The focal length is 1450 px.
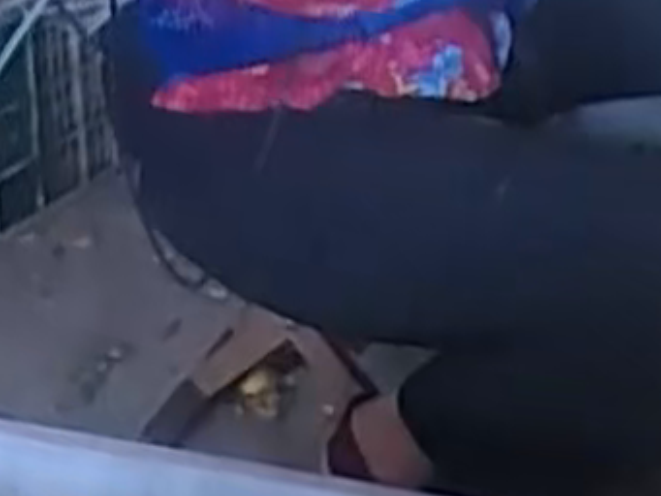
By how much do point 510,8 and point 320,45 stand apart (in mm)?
269

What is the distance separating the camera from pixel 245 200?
1.088m

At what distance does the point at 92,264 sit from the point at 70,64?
25.2 cm

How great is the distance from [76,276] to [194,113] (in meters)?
0.601

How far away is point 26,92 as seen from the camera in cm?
168.3

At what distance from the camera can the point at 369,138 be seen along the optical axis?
3.359ft

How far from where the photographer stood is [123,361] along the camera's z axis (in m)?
1.458

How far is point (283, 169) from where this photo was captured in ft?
3.499

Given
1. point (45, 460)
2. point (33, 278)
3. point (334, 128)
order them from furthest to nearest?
point (33, 278), point (334, 128), point (45, 460)

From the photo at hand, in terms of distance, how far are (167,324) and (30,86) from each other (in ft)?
1.183

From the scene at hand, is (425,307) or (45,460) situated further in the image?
(425,307)

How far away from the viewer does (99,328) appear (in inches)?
59.77

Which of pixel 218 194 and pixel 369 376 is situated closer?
pixel 218 194

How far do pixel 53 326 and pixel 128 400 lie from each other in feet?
0.520

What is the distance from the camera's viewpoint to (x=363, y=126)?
3.371ft

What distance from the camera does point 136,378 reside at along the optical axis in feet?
4.700

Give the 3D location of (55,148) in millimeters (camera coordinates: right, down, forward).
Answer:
(-335, -122, 1755)

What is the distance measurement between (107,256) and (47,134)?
181 mm

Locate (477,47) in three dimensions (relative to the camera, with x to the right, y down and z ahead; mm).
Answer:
(114, -155, 1134)

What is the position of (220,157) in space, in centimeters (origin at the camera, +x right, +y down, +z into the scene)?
(-8.3, -6.8, 109.3)

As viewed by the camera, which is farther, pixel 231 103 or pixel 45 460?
pixel 231 103

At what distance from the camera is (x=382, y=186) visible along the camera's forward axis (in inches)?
40.39

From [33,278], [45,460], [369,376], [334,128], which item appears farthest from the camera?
[33,278]
